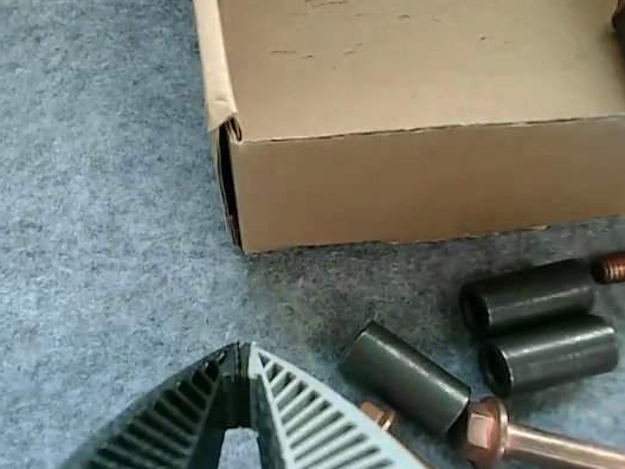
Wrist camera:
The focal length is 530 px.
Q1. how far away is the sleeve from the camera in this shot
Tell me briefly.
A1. The camera is 0.147 metres from the sleeve.

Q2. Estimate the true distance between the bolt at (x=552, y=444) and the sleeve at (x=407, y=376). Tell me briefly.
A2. My estimate is 0.042 metres.

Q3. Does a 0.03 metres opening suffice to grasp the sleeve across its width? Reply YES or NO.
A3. YES

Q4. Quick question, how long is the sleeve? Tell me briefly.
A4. 0.033 metres, roughly.

